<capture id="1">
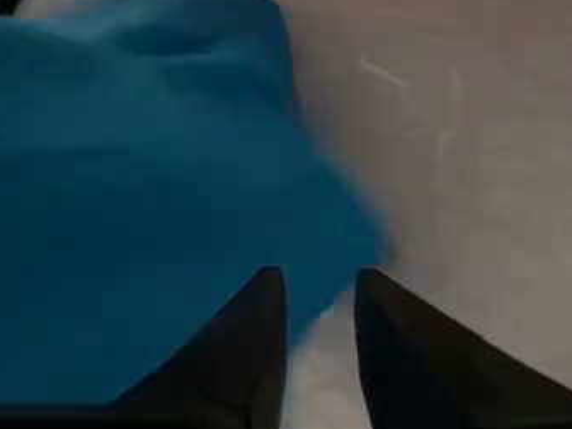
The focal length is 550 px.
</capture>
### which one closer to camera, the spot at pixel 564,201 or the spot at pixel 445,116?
spot at pixel 564,201

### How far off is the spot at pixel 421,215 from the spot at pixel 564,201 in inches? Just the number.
2.3

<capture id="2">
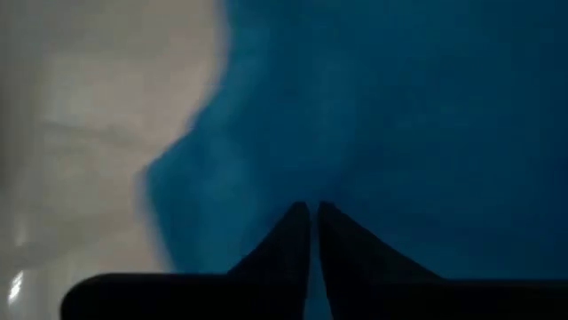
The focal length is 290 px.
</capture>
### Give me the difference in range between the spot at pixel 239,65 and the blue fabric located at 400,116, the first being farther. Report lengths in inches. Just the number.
0.9

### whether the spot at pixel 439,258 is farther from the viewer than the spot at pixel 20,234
nope

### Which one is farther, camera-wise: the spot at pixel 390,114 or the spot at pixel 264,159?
spot at pixel 264,159

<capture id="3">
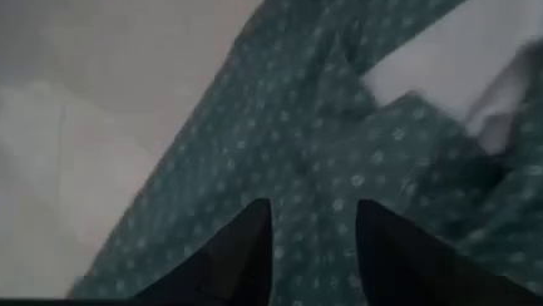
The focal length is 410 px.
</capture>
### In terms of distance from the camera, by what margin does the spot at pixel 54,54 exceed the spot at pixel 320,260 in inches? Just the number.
4.4

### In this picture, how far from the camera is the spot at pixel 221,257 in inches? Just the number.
2.8

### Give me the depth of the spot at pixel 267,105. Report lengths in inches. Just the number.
7.2

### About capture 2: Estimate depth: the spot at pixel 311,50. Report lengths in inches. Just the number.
4.6

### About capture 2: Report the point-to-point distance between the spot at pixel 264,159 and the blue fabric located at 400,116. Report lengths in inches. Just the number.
2.5

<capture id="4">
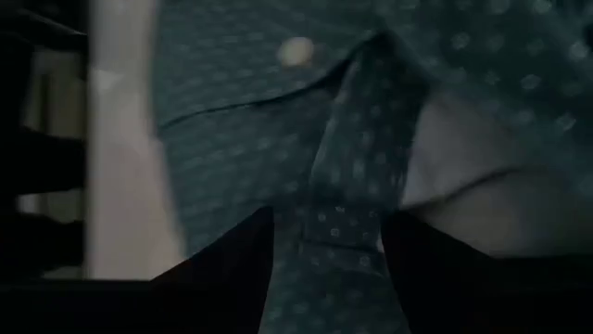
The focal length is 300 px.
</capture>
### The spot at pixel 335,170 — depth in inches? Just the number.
4.5

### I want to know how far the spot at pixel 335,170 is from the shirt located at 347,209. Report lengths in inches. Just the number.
0.6

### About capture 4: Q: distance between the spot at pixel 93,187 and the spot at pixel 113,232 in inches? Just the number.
1.6

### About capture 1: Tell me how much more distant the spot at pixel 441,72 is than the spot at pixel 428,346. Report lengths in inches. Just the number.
8.0

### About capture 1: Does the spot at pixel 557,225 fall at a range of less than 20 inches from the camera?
yep

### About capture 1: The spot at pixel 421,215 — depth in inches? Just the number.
10.2

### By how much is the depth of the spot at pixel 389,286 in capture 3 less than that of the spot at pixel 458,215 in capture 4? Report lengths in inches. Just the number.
1.1

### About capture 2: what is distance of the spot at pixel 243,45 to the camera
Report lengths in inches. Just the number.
5.1

